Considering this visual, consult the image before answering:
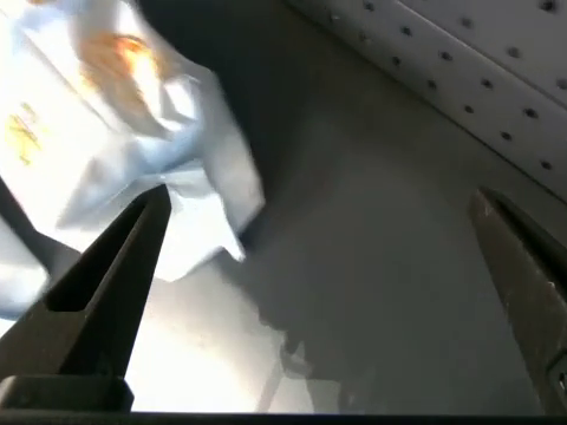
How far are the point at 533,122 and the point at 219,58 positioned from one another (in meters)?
0.18

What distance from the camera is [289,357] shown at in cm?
19.3

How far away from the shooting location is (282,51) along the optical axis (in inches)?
9.63

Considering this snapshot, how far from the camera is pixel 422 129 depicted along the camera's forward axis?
0.721ft

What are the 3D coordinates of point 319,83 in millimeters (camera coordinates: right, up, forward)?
(21, 77, 235)

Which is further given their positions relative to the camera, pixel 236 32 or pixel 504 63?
pixel 236 32

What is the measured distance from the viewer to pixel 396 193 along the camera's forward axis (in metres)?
0.21

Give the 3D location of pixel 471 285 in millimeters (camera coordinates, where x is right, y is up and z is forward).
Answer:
(94, -36, 196)

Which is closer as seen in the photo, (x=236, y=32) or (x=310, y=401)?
(x=310, y=401)

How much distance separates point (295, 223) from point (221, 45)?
0.13 m

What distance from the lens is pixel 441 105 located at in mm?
218

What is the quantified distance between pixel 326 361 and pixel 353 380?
15 mm

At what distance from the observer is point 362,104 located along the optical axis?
0.23 m

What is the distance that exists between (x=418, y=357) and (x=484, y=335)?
34 millimetres

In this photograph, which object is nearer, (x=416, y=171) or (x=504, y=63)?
(x=504, y=63)

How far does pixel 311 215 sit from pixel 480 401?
11.9 centimetres

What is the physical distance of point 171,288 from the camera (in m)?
0.21

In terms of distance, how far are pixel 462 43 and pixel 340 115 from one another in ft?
0.24

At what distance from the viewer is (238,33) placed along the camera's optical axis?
0.25 meters

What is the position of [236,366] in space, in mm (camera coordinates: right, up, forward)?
(-23, -76, 194)

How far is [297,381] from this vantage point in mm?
190
